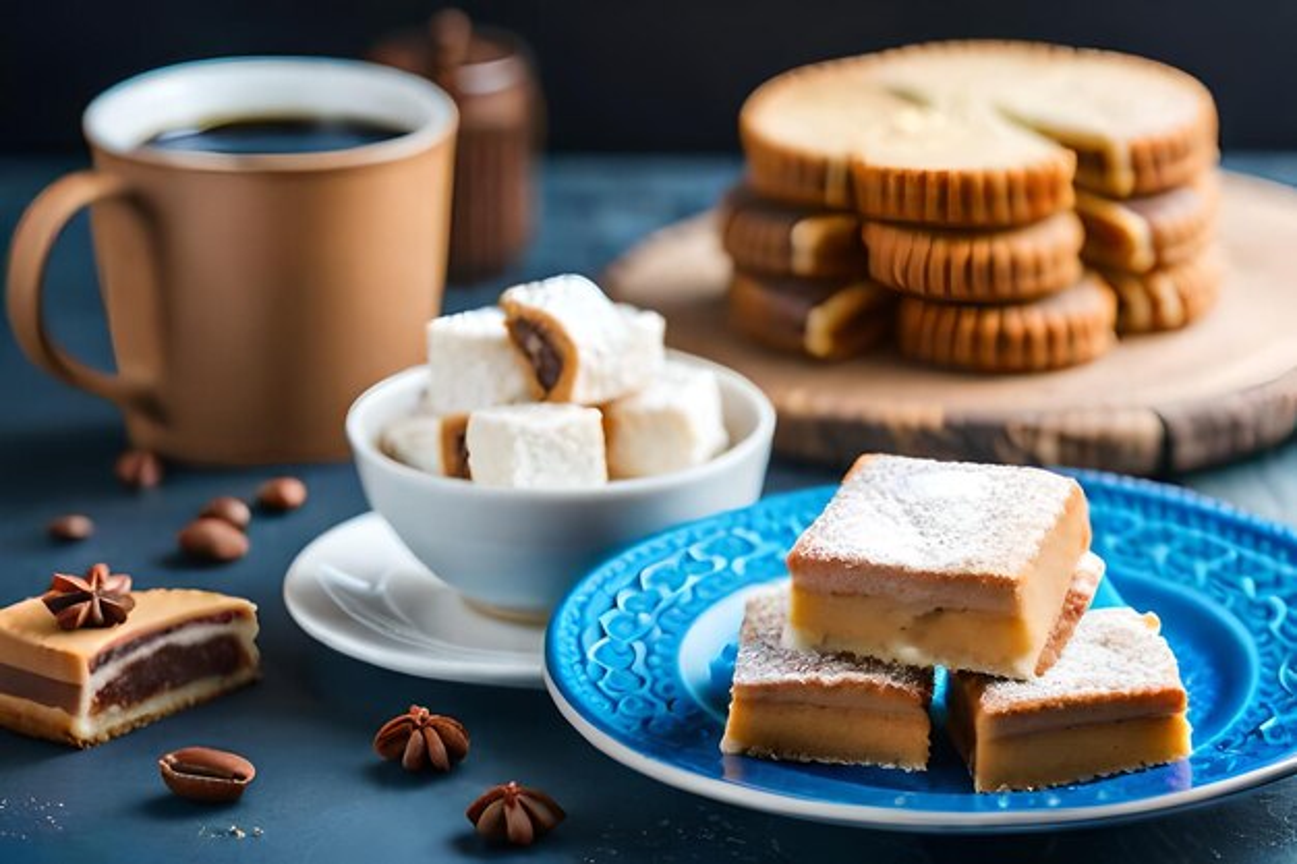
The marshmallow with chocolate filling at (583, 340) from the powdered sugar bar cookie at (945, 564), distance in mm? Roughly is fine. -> approx. 138mm
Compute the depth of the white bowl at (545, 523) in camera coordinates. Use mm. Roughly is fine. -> approx. 841mm
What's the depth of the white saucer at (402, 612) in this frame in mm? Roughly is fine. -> approx. 865mm
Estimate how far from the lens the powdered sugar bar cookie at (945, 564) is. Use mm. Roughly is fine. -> approx. 760mm
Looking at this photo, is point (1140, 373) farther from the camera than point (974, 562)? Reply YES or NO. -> YES
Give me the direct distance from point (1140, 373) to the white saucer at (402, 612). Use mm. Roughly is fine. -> approx. 271mm
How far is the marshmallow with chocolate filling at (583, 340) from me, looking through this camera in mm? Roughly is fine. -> approx. 855mm
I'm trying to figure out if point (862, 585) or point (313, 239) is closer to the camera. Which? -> point (862, 585)
